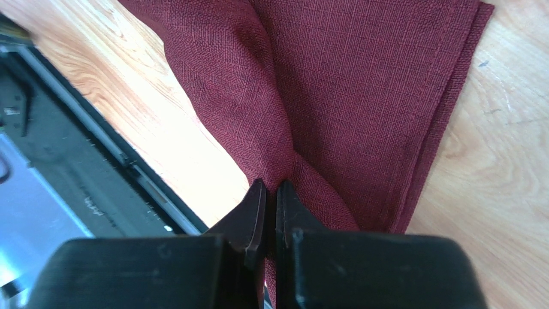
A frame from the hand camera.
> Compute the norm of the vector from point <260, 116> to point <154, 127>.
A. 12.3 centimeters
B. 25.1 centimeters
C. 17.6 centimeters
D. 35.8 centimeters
A
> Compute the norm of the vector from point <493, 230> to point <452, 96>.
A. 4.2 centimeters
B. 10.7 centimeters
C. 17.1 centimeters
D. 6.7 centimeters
D
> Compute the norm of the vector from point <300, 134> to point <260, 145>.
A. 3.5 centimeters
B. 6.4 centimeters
A
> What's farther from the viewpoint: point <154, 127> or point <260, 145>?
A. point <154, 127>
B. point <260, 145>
A
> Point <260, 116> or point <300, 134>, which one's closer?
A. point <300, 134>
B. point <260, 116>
B
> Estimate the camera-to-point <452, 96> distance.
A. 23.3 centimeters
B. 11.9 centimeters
B
